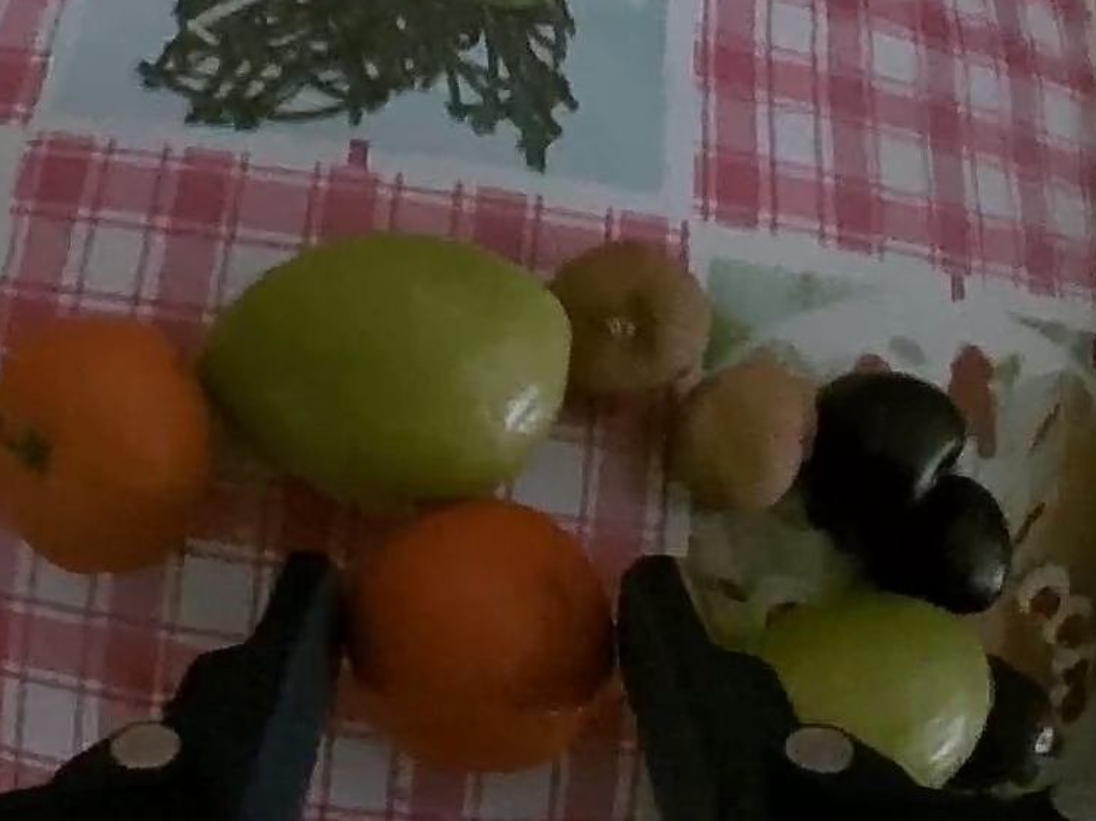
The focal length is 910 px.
> In image coordinates, is the green fruit at 394,367 located right or left of the orange at 99,420?
right
> Would the green fruit at 394,367 be narrow enough to fit between fingers spread 30 mm apart?
No.
